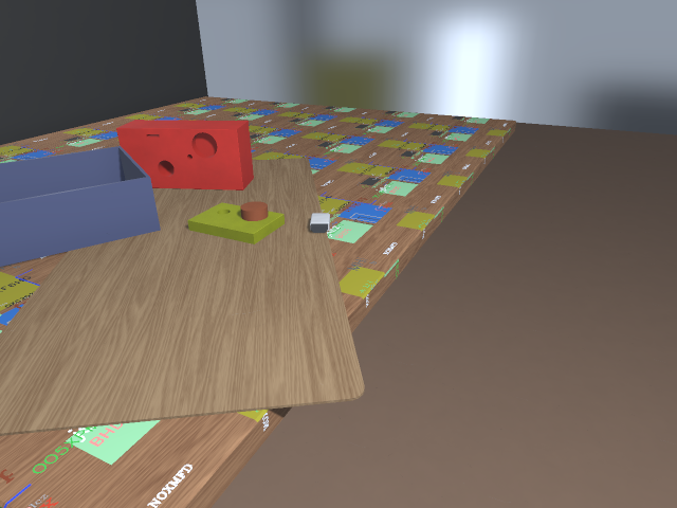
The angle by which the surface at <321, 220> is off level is 3 degrees.
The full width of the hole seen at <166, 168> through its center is 0.027 m.
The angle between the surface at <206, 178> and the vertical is 0 degrees.
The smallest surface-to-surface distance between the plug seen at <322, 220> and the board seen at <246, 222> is 0.036 m.
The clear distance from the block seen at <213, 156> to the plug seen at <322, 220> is 0.173 m.
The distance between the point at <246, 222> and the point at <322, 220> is 0.096 m.
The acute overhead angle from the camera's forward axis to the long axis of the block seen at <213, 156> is 83 degrees.
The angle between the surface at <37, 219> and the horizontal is 90 degrees.
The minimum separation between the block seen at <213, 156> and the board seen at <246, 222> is 0.091 m.
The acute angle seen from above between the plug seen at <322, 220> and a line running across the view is 89 degrees.
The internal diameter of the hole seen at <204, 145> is 0.040 m.
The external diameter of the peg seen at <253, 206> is 0.035 m.
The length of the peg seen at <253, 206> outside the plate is 0.014 m.
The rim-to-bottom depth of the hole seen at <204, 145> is 0.014 m.
